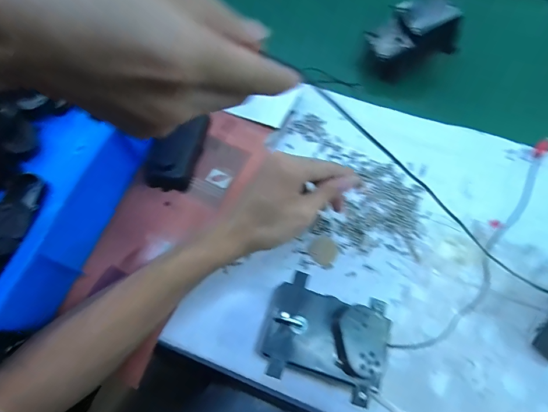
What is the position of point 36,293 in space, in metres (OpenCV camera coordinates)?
(-0.197, 0.073, 0.285)

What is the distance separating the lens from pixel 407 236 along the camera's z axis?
35.4cm

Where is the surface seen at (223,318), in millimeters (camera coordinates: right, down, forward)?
(-48, 107, 325)

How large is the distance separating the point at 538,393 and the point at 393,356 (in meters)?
0.124

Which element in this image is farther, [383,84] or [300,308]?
[383,84]

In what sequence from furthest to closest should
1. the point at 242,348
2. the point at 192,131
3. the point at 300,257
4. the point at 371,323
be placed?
the point at 192,131 > the point at 300,257 > the point at 242,348 > the point at 371,323

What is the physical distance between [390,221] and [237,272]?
6.66 inches

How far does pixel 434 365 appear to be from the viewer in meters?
0.294

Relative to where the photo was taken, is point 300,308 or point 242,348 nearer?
point 300,308

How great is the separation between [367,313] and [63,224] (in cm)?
26.6

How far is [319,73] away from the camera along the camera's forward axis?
463 millimetres

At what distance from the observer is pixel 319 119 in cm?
41.9

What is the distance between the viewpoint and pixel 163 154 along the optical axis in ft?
1.218

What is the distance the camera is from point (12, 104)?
382 millimetres

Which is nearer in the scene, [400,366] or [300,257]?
[400,366]

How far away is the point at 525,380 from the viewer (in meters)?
0.293

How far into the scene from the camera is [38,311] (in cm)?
29.8

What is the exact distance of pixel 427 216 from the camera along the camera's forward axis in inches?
14.31

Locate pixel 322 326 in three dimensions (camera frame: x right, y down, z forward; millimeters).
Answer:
(40, 100, 281)

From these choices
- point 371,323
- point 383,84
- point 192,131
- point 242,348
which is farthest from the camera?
point 383,84

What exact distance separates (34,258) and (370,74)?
1.407ft

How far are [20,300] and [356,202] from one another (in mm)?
316

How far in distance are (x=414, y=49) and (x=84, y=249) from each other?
0.447 metres
